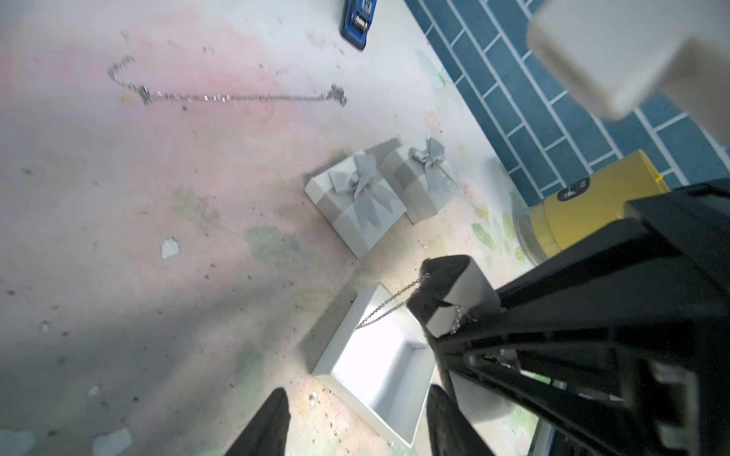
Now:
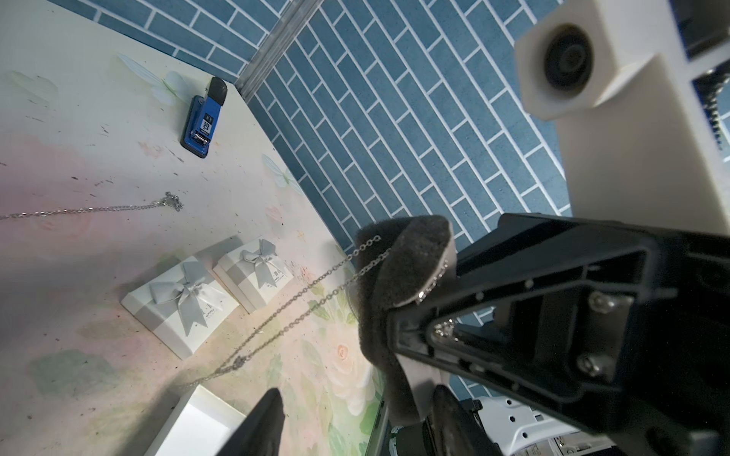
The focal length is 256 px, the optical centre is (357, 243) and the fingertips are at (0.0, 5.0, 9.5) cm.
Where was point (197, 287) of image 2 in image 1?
[369, 182]
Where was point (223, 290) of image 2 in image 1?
[392, 190]
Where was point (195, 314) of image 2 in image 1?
[369, 211]
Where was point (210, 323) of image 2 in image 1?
[382, 224]
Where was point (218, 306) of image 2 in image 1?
[387, 208]
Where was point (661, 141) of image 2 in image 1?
out of view
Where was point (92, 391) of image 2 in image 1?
[289, 267]
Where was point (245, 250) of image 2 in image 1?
[413, 148]
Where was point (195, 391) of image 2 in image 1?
[377, 290]
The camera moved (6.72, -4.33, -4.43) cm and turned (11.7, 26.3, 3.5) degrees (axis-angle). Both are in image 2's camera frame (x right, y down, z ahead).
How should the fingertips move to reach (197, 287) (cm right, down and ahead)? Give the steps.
Match in image 1: (369, 182)
Lens distortion: small, but non-square pixels can throw off triangulation
Depth ≈ 26.3 cm
Right of the camera ≈ -16.4 cm
Down from the camera ≈ 4.2 cm
From the fingertips = (right, down, depth) - fingertips = (-16.4, 4.2, 26.3) - (0.0, 5.0, 9.5) = (-16.4, -0.8, 16.8) cm
Would closing now pinch that exact spot? no
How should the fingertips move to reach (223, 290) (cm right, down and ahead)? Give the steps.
Match in image 1: (392, 190)
Lens distortion: small
With the camera's turn undone = (392, 190) rotated by (-11.7, -26.3, -3.5) degrees = (270, 244)
Parallax in x = 270 - 223 = 47 px
Pixels from centre = 270 - 357 = -87 px
Depth = (focal length * move right - pixels from centre * move ahead) / parallax = (256 * 6.72 - (-87) * (-4.43)) / 47 = (1720.32 - 385.41) / 47 = 1334.91 / 47 = 28.4 cm
Right of the camera ≈ -14.7 cm
Down from the camera ≈ 4.8 cm
From the fingertips = (right, down, depth) - fingertips = (-14.7, 4.8, 28.4) - (0.0, 5.0, 9.5) = (-14.7, -0.2, 18.9) cm
Would closing now pinch that exact spot? no
